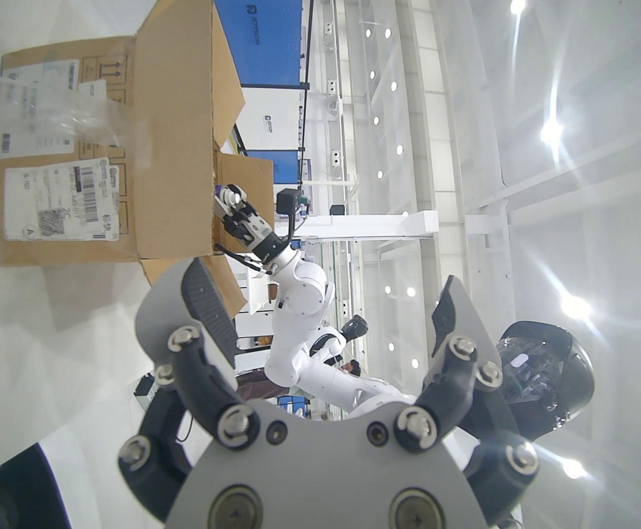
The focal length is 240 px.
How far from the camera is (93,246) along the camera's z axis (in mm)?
225

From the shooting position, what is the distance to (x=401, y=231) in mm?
5603

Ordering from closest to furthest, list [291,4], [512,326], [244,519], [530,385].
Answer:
[244,519] < [530,385] < [512,326] < [291,4]

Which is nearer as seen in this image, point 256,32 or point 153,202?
point 153,202

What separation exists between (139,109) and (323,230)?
5.402 meters

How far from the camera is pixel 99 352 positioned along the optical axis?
0.369 metres

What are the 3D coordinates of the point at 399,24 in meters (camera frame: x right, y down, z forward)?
(1.671, -5.636, 5.257)

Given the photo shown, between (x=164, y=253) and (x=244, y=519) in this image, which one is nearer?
(x=244, y=519)

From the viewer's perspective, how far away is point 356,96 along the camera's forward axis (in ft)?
21.541

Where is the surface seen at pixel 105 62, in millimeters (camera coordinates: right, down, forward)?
(-218, -196, 210)

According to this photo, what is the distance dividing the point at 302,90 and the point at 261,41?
687mm

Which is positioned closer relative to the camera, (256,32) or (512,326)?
(512,326)

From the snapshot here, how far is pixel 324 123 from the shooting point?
630.7cm

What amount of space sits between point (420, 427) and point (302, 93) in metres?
3.447

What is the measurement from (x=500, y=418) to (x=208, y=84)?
0.261 m

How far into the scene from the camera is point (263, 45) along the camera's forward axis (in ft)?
7.193

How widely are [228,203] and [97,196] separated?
0.202m

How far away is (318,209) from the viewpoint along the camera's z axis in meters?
6.637

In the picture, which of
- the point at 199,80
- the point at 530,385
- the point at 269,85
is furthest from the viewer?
the point at 269,85

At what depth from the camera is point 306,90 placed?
108.39 inches

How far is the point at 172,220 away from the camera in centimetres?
20.8

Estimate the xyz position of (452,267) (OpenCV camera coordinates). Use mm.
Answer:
(2704, 71, 5160)

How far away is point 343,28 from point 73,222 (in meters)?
8.754
